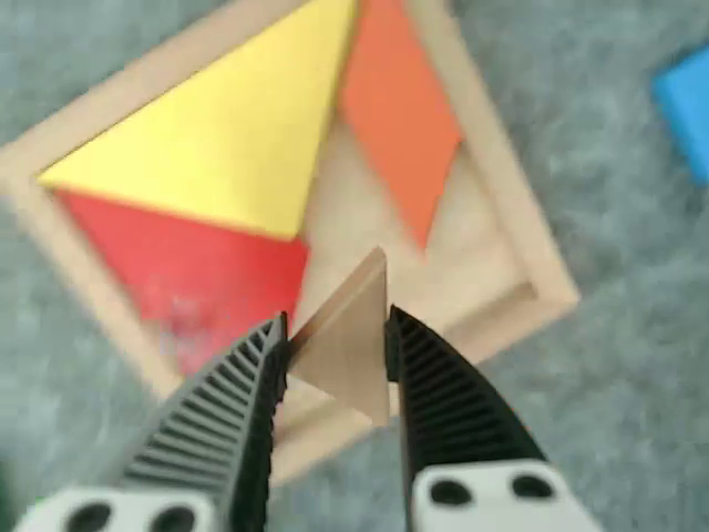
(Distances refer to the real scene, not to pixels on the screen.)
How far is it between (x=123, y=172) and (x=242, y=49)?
46 millimetres

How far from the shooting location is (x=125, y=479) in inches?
3.06

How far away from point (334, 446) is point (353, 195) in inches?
3.20

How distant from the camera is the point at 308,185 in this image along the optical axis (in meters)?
0.143

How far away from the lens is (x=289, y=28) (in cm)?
12.8

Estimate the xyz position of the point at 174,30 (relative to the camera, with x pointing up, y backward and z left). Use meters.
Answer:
(0.060, -0.132, 0.044)

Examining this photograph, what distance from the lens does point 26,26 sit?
0.129 m

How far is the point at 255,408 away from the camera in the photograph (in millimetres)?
91

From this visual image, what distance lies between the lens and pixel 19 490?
170 millimetres

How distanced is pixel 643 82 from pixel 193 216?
135 millimetres

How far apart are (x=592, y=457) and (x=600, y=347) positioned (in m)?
0.043

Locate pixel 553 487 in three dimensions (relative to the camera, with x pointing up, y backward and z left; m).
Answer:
(-0.033, -0.074, -0.031)

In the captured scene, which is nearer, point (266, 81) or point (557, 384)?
point (266, 81)

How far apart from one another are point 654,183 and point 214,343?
0.143m

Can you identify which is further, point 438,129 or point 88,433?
point 88,433

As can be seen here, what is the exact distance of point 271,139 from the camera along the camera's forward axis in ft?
0.451

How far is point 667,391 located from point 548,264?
0.068 meters

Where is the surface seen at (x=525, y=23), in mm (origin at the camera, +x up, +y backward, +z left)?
(65, -139, -50)

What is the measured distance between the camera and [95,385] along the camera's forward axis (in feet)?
0.514

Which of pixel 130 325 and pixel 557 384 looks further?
pixel 557 384

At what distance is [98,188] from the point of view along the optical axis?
140 millimetres
